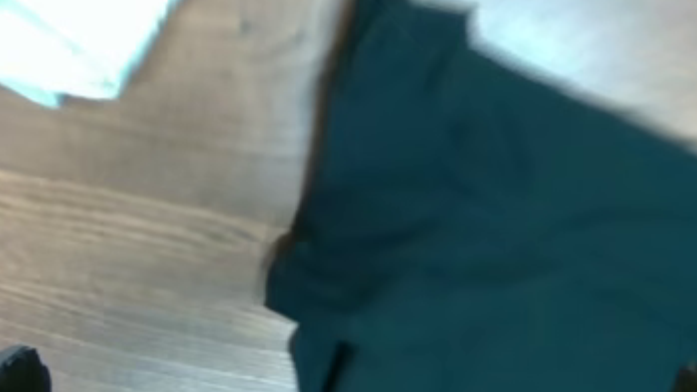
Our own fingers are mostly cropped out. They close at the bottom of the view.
If the gripper moves 200mm in the direction it points, is it still short of the black cloth at pixel (526, 261), or not?
Answer:
Yes.
how much to nudge the hand left or right for the black cloth at pixel (526, 261)
Tell me briefly.
Answer:
Something like 107mm right.
